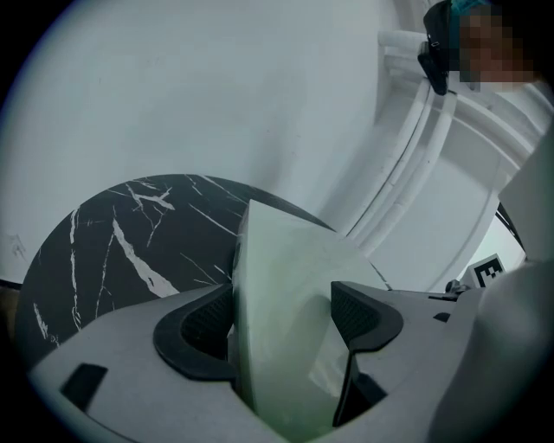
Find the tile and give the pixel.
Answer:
[277, 260]

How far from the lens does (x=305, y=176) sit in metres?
0.70

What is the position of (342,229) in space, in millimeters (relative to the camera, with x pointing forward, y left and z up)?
(757, -392, -53)

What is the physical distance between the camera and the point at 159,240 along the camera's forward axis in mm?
137

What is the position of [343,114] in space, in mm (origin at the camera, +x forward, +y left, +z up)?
(551, -351, 580)

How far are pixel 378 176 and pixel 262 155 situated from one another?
64.7 centimetres

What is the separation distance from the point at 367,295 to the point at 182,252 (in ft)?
0.64

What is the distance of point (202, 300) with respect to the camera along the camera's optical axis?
2.39 inches

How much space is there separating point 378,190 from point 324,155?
37.1 centimetres

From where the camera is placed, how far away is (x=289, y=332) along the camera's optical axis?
0.07m

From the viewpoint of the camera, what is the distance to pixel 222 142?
14.23 inches

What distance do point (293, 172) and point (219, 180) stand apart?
1.183 ft

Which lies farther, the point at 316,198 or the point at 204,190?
the point at 316,198

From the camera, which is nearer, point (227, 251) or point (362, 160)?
point (227, 251)

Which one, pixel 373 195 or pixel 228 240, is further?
pixel 373 195

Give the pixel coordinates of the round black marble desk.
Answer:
(113,252)

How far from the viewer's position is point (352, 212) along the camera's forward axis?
0.72m

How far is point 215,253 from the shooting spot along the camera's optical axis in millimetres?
173

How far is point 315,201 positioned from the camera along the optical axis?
36.10 inches
